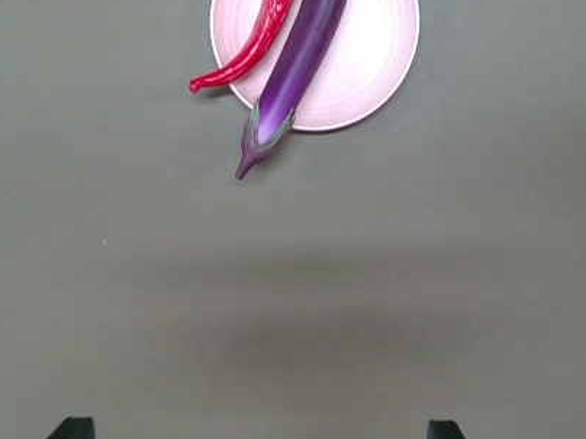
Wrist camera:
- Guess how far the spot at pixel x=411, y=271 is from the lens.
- 0.586 m
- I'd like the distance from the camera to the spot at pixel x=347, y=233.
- 0.583 m
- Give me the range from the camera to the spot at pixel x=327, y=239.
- 0.586 m
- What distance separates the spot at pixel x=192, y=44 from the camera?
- 0.562 m
